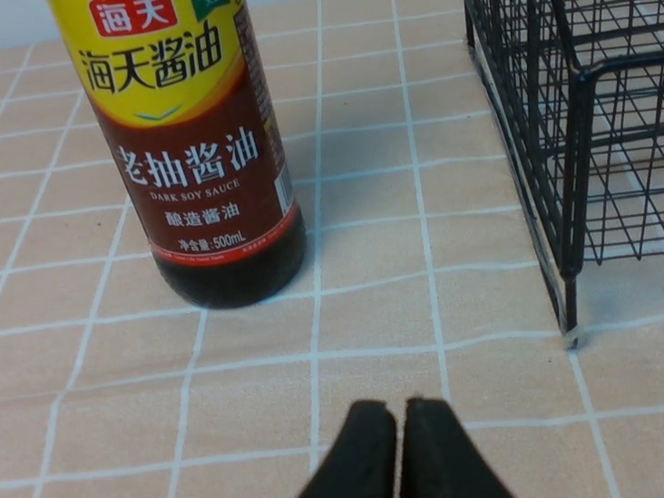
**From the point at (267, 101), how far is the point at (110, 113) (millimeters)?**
It's about 59 mm.

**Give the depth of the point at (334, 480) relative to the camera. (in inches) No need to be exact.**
It's roughly 4 in from the lens.

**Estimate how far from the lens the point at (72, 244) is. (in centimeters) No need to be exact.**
Depth: 41 cm.

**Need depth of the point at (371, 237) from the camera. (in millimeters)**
It's about 375 mm away.

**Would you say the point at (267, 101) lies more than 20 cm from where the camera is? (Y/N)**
Y

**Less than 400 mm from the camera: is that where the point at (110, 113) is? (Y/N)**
Y

